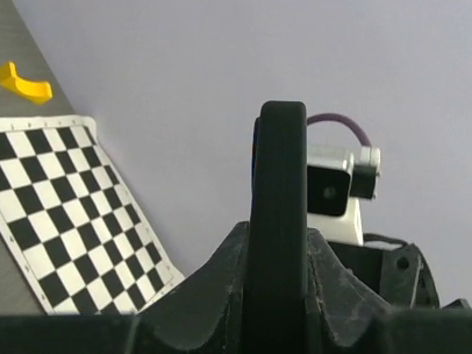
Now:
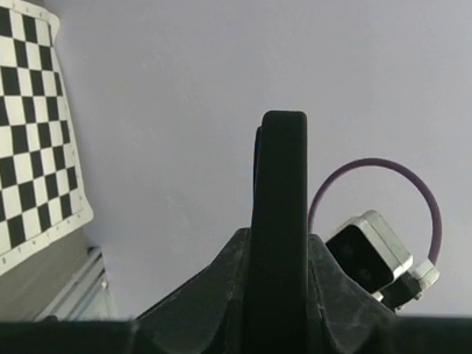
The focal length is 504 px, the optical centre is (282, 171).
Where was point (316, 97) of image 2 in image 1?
[343, 91]
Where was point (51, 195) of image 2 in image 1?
[137, 274]
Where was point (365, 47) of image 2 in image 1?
[370, 24]
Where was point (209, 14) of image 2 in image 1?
[215, 58]
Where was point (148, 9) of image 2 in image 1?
[161, 78]
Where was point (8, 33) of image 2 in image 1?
[48, 149]
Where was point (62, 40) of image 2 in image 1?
[102, 135]
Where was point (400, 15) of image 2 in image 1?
out of view
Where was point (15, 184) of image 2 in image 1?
[98, 277]
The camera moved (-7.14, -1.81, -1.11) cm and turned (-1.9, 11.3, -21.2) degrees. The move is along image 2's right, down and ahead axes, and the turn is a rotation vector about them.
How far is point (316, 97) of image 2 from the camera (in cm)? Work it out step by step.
Same point in image 1: (343, 91)
Lens distortion: small
Corrected for the turn = (343, 91) rotated by (1.9, -11.3, 21.2) degrees = (273, 84)
Disparity in x = 273 − 316 = -43 px
Pixels from centre = 273 − 282 = -9 px
Depth = (focal length × move right − pixels from centre × move ahead) / disparity = (504 × (-7.14) − (-9) × (-1.11)) / (-43) = (-3598.56 − 9.99) / (-43) = -3608.55 / (-43) = 83.9 cm
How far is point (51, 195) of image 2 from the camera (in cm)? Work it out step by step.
Same point in image 1: (137, 274)
Lens distortion: small
Corrected for the turn = (137, 274) rotated by (1.9, -11.3, 21.2) degrees = (-3, 182)
Disparity in x = -3 − 51 = -54 px
Pixels from centre = -3 − 282 = -285 px
Depth = (focal length × move right − pixels from centre × move ahead) / disparity = (504 × (-7.14) − (-285) × (-1.11)) / (-54) = (-3598.56 − 316.35) / (-54) = -3914.91 / (-54) = 72.5 cm
